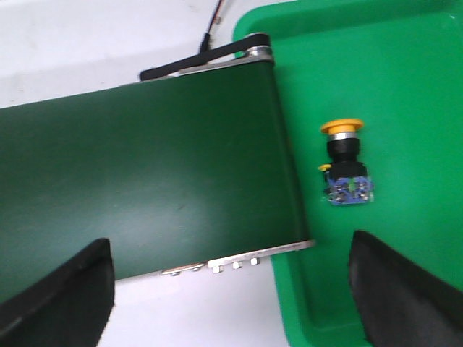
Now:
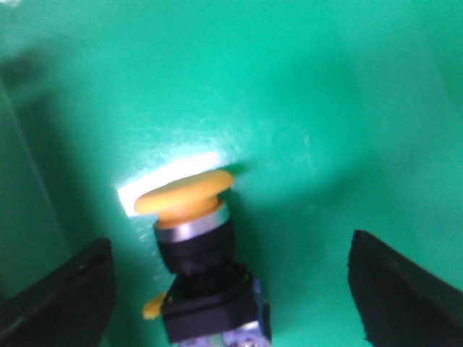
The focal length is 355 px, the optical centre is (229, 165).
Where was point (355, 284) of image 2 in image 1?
on the gripper
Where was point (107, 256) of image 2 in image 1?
on the gripper
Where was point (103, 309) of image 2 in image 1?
on the gripper
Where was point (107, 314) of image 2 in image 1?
on the gripper
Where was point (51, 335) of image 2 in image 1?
on the gripper
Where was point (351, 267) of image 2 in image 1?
on the gripper
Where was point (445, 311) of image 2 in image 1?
on the gripper
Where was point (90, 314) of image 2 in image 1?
on the gripper
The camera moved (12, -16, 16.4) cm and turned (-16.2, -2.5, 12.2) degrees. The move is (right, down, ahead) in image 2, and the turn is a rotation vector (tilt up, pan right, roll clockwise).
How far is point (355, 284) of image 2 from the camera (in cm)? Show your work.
In image 1: it moves with the camera, so can't triangulate
Estimated depth ≈ 11.3 cm
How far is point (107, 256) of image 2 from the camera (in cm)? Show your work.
In image 1: it moves with the camera, so can't triangulate
Estimated depth ≈ 10.7 cm
